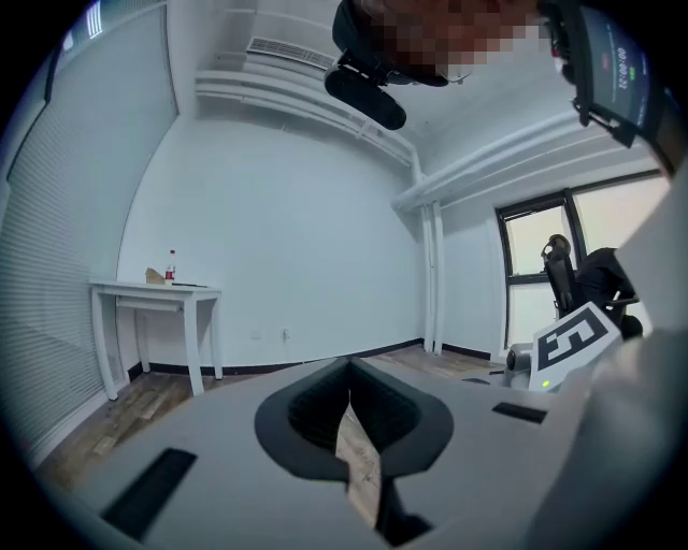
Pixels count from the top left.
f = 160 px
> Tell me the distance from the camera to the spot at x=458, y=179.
Approx. 1.46 metres.
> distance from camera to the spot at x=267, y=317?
Approx. 1.36 metres.
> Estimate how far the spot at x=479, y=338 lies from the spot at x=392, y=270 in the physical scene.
Approx. 1.37 metres.
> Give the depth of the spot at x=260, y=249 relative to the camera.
Approx. 1.37 metres.
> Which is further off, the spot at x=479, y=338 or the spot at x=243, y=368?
The spot at x=479, y=338.
